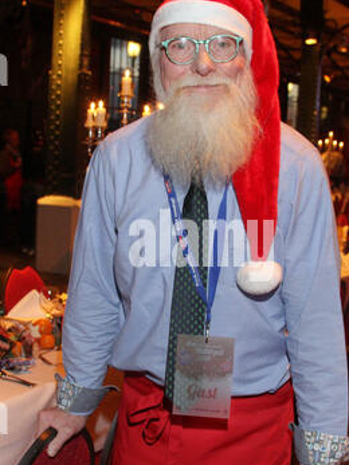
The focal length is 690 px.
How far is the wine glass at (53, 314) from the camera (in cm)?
291.0
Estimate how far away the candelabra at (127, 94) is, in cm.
460.5
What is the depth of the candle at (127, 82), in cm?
460.9
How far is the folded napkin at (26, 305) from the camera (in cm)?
303.3
